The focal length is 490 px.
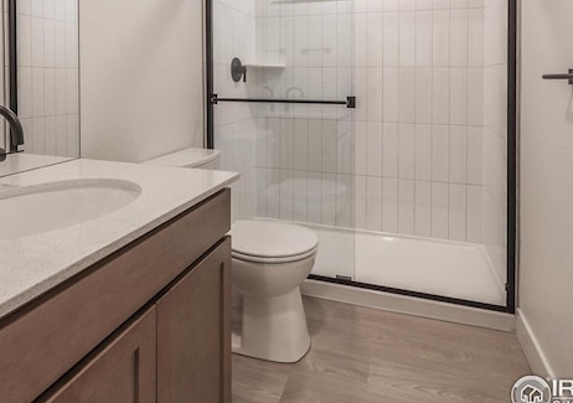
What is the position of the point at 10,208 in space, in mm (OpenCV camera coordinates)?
(-687, 18, 1184)

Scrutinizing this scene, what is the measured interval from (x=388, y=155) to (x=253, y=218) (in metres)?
1.13

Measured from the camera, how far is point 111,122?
72.4 inches

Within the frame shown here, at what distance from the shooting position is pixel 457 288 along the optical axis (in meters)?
2.48

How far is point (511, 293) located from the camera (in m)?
2.25

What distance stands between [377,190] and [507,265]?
1188mm

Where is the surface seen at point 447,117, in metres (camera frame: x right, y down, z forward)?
(1.03, -0.54, 3.12)

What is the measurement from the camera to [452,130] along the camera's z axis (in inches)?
123

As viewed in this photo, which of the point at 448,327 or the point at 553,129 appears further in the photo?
the point at 448,327

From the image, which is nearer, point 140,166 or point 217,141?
point 140,166

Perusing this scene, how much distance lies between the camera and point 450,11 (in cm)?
299

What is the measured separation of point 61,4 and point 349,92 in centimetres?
141

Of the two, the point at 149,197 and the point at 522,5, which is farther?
the point at 522,5

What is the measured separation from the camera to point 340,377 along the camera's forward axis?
187cm

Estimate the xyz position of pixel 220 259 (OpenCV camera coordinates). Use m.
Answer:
(-0.19, 0.16, 1.37)

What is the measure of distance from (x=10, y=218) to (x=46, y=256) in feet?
1.64

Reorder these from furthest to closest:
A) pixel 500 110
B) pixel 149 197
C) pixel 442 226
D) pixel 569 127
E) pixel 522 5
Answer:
1. pixel 442 226
2. pixel 500 110
3. pixel 522 5
4. pixel 569 127
5. pixel 149 197

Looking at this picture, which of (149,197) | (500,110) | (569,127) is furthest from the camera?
(500,110)

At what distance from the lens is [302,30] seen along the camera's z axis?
2.40 m

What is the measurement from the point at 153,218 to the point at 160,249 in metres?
0.08

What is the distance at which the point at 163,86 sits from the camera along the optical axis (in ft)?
7.18

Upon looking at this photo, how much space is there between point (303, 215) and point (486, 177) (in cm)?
121

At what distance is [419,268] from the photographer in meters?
2.76
